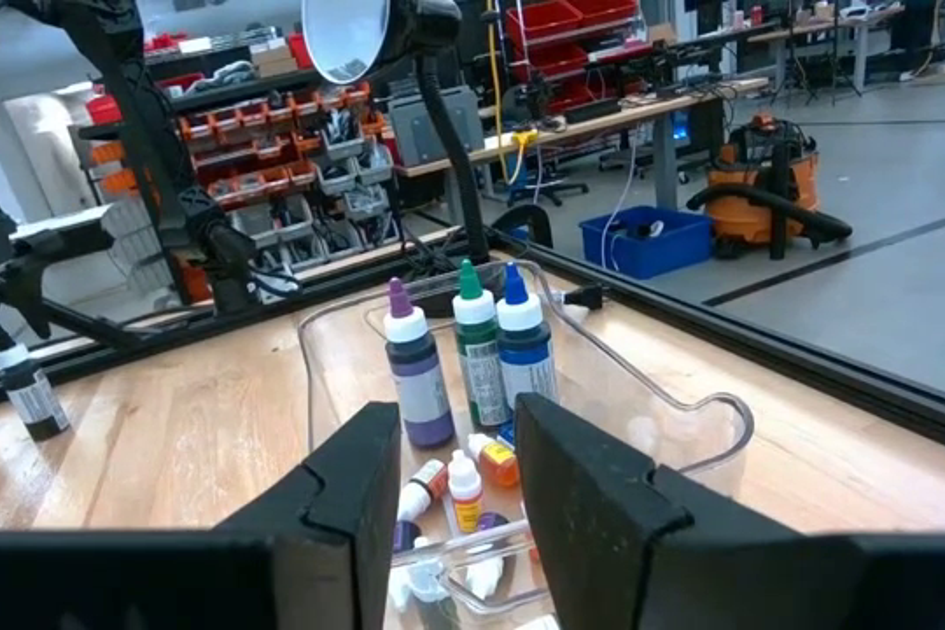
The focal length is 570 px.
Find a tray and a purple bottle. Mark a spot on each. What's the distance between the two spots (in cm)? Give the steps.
Tray: at (608, 392), depth: about 40.6 cm
Purple bottle: at (410, 349), depth: about 36.4 cm
Difference in the image plane: about 14.6 cm
Depth difference = 40.6 - 36.4 = 4.2 cm
Total distance = sqrt(difference in the image plane^2 + depth difference^2) = sqrt(14.6^2 + 4.2^2) = 15.2 cm
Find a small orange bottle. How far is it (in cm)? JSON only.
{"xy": [496, 457], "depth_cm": 34.0}
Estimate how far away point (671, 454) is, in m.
0.33
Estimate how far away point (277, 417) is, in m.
0.50
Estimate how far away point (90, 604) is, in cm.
3.6
